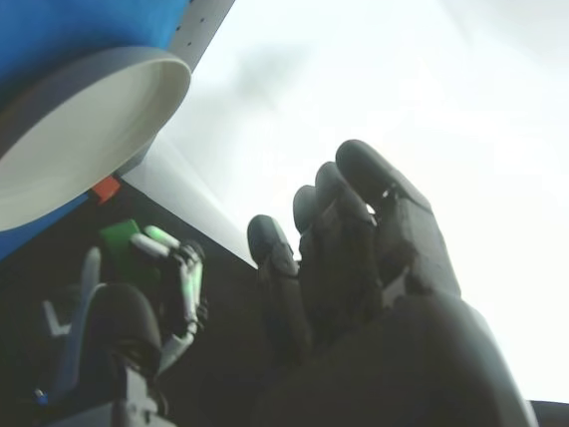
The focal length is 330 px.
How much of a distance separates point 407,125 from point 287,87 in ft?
0.45

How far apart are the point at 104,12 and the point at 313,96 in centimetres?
22.3

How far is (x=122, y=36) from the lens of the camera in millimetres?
218

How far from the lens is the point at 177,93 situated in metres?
0.32

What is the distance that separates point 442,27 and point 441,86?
0.05 metres

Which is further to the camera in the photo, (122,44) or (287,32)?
(287,32)

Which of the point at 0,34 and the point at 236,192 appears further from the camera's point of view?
the point at 236,192

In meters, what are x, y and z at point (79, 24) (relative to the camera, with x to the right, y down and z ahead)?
(-0.105, -0.096, 0.181)

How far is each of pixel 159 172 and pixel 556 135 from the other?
51.7cm

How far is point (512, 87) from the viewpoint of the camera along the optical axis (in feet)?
0.96

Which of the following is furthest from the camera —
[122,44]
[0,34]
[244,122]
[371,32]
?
[244,122]

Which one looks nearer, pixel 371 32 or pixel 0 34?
pixel 0 34

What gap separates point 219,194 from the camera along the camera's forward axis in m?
0.53

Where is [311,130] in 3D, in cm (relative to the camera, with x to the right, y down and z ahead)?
(3.3, -9.9, 40.0)

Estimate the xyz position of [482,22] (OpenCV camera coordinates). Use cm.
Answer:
(16.6, -16.1, 27.3)

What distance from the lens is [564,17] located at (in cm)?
25.1

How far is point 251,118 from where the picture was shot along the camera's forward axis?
16.45 inches

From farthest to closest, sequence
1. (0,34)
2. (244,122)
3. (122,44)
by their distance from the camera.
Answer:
(244,122) → (122,44) → (0,34)

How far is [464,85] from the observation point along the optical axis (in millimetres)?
308

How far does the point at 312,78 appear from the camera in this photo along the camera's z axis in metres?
0.36

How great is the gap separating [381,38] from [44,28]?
25.9cm

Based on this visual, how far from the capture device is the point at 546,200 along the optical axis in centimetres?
33.9
